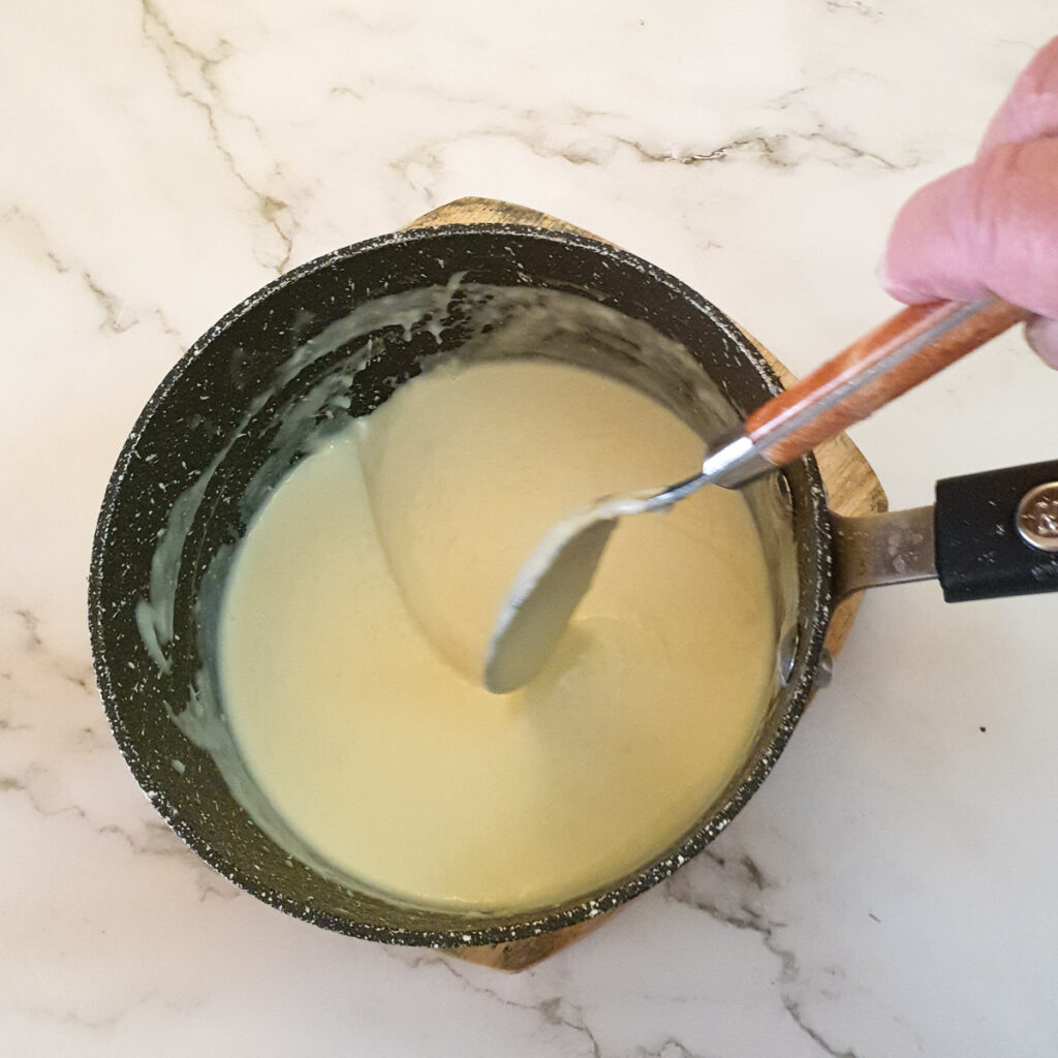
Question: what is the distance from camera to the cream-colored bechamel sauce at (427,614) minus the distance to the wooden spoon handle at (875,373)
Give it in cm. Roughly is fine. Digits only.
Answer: 14

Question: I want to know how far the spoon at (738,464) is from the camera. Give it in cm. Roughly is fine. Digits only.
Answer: 33

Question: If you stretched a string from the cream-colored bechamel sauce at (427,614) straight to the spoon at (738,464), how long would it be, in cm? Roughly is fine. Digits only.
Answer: 13

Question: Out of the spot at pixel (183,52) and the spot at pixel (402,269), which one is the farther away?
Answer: spot at pixel (183,52)

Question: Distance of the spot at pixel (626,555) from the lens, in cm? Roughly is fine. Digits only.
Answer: 43

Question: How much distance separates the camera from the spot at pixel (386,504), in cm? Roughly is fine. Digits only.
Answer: 44

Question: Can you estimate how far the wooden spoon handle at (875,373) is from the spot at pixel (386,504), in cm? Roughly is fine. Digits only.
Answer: 19

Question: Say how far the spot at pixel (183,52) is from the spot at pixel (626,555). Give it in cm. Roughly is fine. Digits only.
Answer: 21

